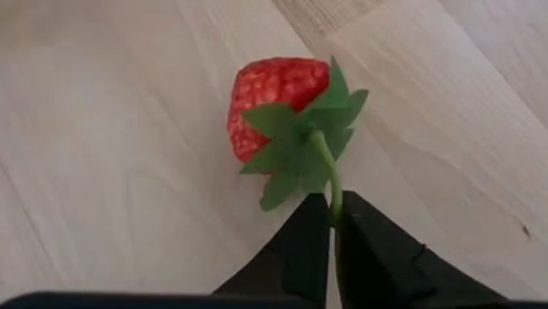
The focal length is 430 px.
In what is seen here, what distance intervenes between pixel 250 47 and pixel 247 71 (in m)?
0.028

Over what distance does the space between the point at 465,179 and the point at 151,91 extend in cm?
9.4

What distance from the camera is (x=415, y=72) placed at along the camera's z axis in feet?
0.421

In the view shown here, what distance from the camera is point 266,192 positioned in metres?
0.114

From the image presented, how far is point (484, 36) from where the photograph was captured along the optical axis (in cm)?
13.3

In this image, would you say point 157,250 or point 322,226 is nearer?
point 322,226

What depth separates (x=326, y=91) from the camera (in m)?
0.102

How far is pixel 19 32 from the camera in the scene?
5.07 inches

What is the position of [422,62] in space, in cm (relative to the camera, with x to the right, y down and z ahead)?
(4.6, -2.9, 12.9)

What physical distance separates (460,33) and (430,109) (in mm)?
29

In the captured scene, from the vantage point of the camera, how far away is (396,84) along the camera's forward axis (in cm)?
12.7

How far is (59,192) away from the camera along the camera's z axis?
11.6 cm

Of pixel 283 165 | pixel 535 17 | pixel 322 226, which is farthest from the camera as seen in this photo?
pixel 535 17

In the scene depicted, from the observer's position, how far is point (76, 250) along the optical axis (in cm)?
11.2

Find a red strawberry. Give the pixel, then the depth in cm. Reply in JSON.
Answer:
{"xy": [272, 108], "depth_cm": 9.8}

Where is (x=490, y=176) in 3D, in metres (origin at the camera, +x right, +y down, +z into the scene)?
(0.062, 0.006, 0.120)

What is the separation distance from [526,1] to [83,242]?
0.508 ft

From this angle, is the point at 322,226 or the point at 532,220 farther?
the point at 532,220
